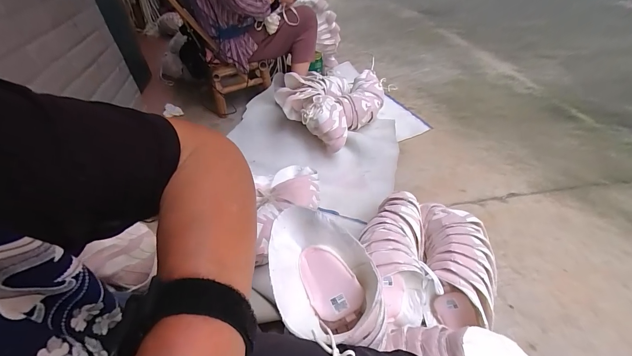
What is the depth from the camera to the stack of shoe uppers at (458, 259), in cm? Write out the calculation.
Edge pixels: (473, 215), (481, 326)
Actual span across the line of sight ≈ 29.0 cm
Span in pixels = √((481 - 473)² + (326 - 215)²) = 111 px
Focal length ≈ 290 px
Depth = focal length × actual span / span in pixels = 290 × 29.0 / 111 = 75.8 cm
